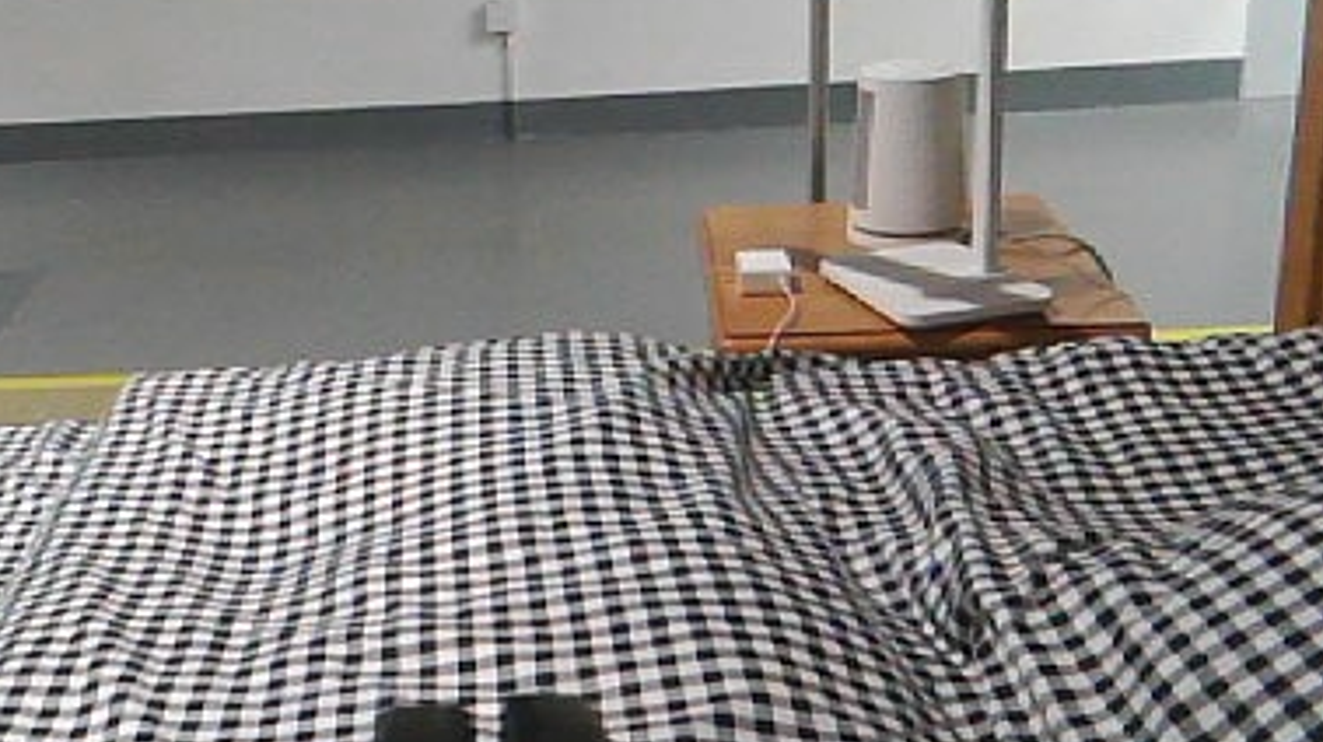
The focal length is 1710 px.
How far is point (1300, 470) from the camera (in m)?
1.201
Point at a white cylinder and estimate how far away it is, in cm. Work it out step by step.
Pixel: (911, 162)
Edge pixels: (908, 236), (913, 61)
Size in pixels = sqrt((913 - 908)^2 + (236 - 61)^2) = 175 px
Physical size ≈ 18.6 cm
Depth = focal length * physical size / size in pixels = 1710 * 18.6 / 175 = 181.7 cm
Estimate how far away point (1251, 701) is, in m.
0.792
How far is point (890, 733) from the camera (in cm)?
85.2
